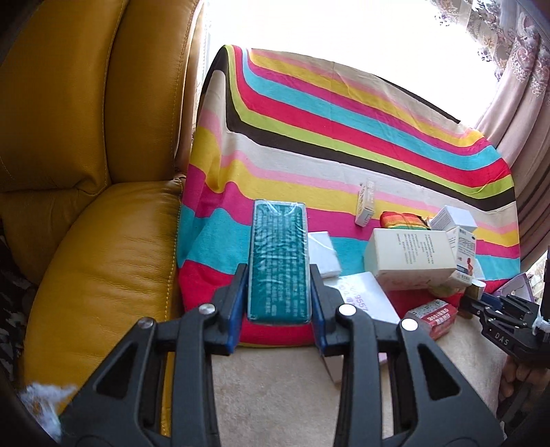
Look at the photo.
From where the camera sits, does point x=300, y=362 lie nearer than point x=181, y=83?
yes
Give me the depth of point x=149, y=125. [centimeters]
21.1
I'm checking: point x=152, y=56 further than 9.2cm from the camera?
yes
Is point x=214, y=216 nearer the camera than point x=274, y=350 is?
no
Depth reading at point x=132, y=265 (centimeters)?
16.5
